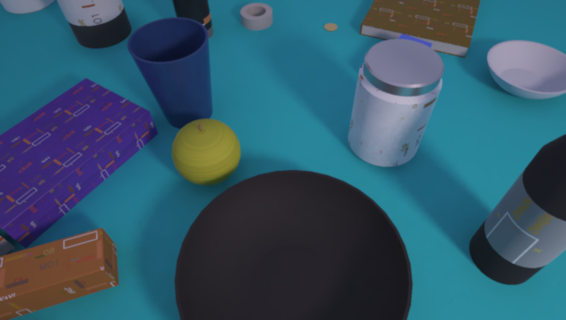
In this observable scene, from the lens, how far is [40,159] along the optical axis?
1.358 feet

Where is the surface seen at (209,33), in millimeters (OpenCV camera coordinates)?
(-118, -205, 618)

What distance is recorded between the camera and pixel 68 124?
0.446m

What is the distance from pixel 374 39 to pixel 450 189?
29.4 centimetres

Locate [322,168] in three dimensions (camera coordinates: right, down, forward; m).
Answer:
(0.046, 0.010, 0.451)

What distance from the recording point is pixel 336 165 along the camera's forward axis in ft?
1.490

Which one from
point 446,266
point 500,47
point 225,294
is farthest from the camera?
point 500,47

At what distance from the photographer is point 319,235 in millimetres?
390

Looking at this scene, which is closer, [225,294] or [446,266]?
[225,294]

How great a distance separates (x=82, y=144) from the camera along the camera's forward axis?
0.426 metres

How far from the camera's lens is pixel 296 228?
0.395m

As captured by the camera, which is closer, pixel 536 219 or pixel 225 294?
pixel 536 219

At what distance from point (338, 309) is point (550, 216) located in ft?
0.604

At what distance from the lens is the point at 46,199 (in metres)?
0.389

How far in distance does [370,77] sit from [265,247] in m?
0.198

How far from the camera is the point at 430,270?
37.1cm

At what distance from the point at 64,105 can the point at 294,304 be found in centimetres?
36.1

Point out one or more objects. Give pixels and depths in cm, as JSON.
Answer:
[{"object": "box", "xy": [65, 155], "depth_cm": 41.6}, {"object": "jar", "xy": [394, 101], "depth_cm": 36.9}, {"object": "cup", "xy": [178, 77], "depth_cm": 41.9}]
